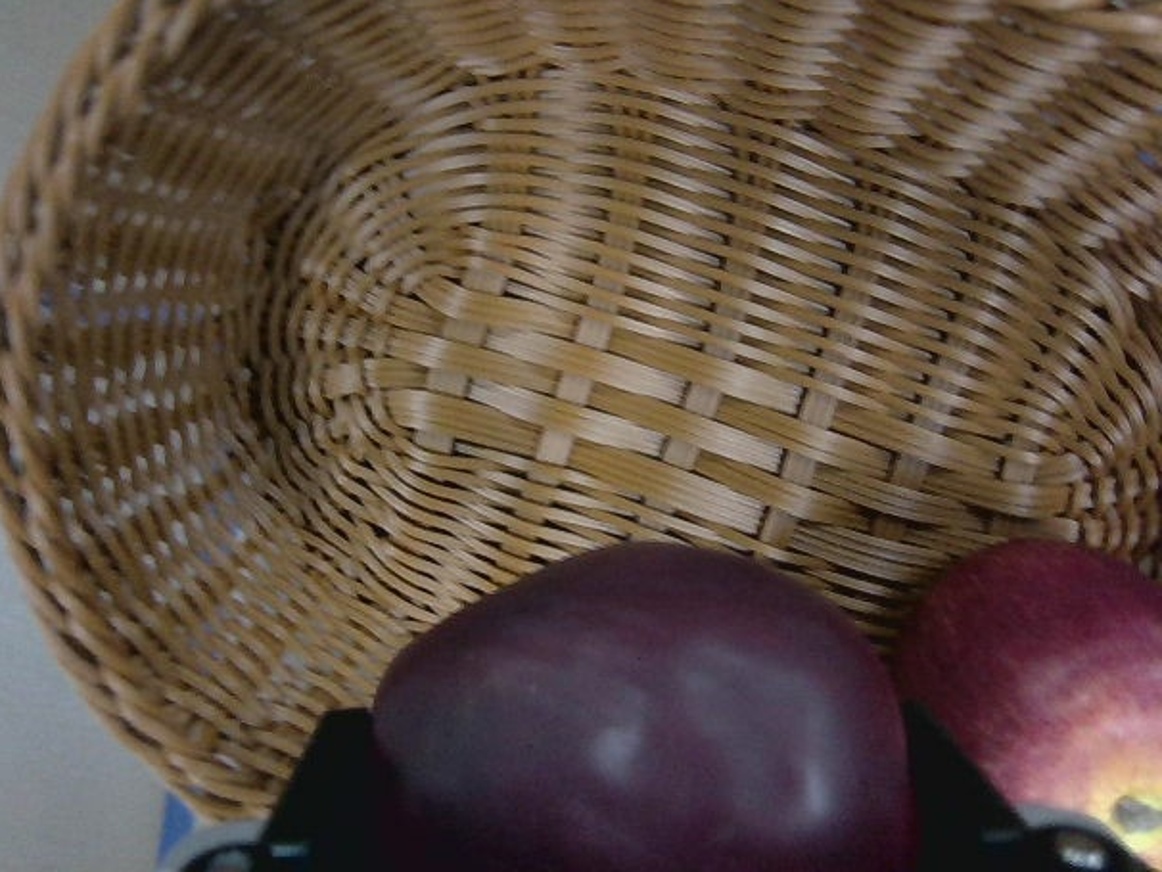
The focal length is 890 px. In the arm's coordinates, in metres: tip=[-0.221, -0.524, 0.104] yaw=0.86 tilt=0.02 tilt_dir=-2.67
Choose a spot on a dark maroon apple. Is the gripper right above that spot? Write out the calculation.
Dark maroon apple: pixel (652, 708)
Going straight down, the gripper lands at: (618, 732)
Offset right in the picture ≈ 0.004 m
Offset up in the picture ≈ 0.019 m
Picture right, in the arm's axes = (cos(yaw), sin(yaw)) = (cos(0.86), sin(0.86)) = (0.652, 0.758)
Picture up, in the arm's axes = (-sin(yaw), cos(yaw)) = (-0.758, 0.652)
Move = offset right * picture right + offset up * picture up = 0.004 * (0.652, 0.758) + 0.019 * (-0.758, 0.652) = (-0.012, 0.015) m
New position = tip + move = (-0.221, -0.524) + (-0.012, 0.015) = (-0.233, -0.509) m
Length of the move = sqrt((-0.012)^2 + 0.015^2) = 0.019 m
Lined up (within 0.02 m)? 0.019 < 0.02, so yes
